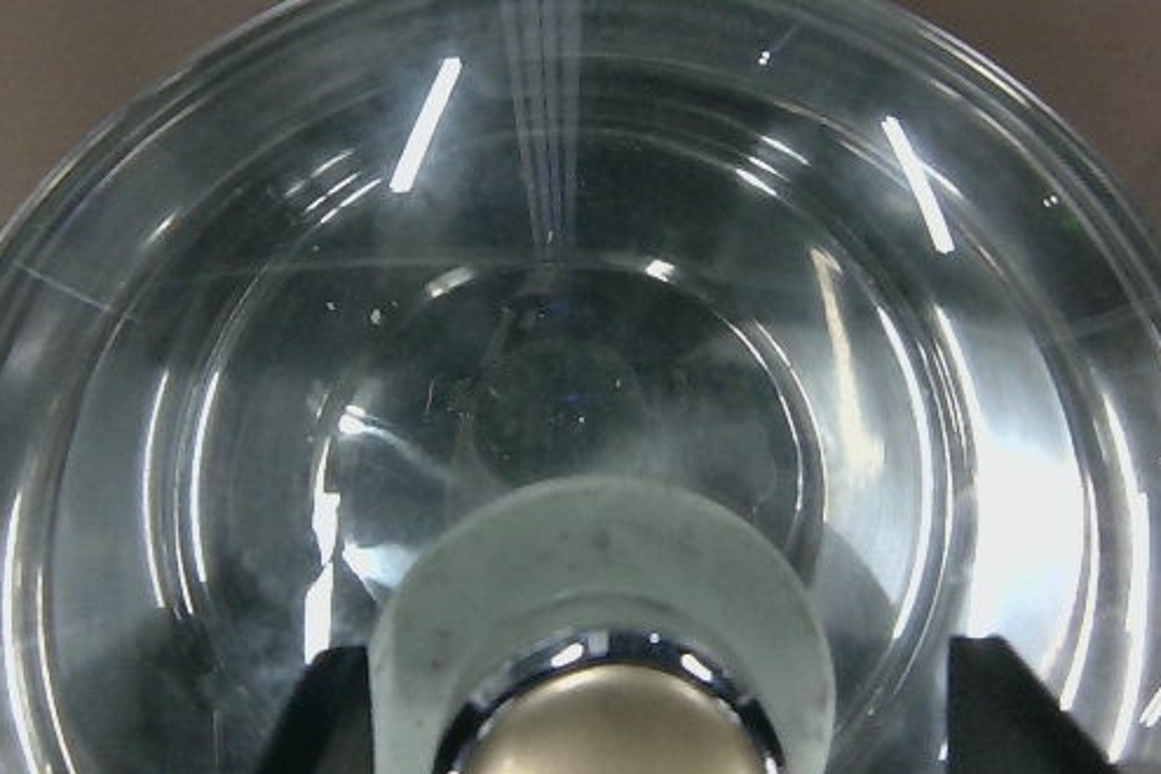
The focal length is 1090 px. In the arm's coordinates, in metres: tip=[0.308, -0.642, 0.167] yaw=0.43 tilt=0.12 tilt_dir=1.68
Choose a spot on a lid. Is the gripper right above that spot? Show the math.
Lid: pixel (268, 404)
Where the gripper would land: (652, 674)
Offset right in the picture: about -0.078 m
Offset up in the picture: about 0.030 m
Picture right, in the arm's axes = (cos(yaw), sin(yaw)) = (cos(0.43), sin(0.43)) = (0.909, 0.417)
Picture up, in the arm's axes = (-sin(yaw), cos(yaw)) = (-0.417, 0.909)
Move = offset right * picture right + offset up * picture up = -0.078 * (0.909, 0.417) + 0.030 * (-0.417, 0.909) = (-0.083, -0.005) m
Target = tip + move = (0.308, -0.642) + (-0.083, -0.005) = (0.225, -0.647) m
Distance to move = sqrt((-0.083)^2 + (-0.005)^2) = 0.083 m
Lined up (within 0.02 m)? 0.083 >= 0.02, so no
